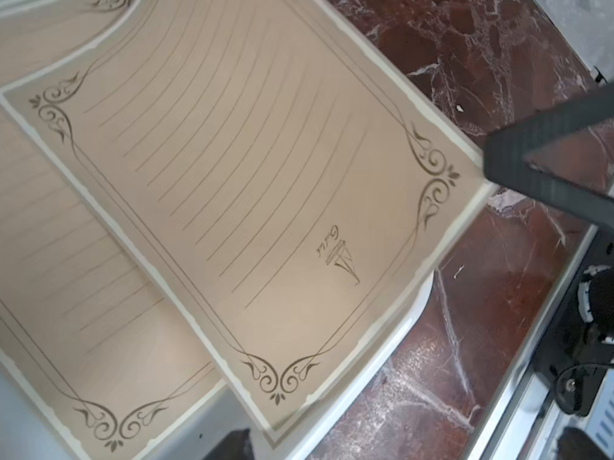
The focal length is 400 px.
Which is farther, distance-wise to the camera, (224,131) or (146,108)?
(146,108)

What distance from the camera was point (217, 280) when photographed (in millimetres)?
263

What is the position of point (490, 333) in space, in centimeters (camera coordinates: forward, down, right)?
(32.4, 8.5, 15.9)

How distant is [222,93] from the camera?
10.04 inches

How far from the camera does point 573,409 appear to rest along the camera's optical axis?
30.9 centimetres

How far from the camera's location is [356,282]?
20.3 cm

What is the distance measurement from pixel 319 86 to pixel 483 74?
0.27 meters

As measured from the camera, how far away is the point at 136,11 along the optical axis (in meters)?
0.30

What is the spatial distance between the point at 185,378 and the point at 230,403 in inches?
1.22

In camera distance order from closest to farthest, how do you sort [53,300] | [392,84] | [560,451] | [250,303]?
[560,451], [392,84], [250,303], [53,300]

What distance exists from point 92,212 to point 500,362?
0.32 metres

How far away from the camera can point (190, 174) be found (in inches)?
10.96

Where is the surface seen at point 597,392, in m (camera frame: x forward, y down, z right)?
(0.318, 0.140, 0.262)

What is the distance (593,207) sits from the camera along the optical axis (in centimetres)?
12.4

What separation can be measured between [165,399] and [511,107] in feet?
1.26

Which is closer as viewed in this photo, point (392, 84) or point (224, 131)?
point (392, 84)

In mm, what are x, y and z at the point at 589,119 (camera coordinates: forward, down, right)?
(120, -36, 96)

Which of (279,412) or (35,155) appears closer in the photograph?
(279,412)

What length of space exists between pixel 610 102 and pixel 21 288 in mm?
302

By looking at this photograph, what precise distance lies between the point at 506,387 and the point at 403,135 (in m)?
0.25

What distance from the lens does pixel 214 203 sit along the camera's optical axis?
0.874ft

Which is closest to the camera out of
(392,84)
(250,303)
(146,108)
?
(392,84)

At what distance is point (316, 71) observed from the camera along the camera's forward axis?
0.667 feet
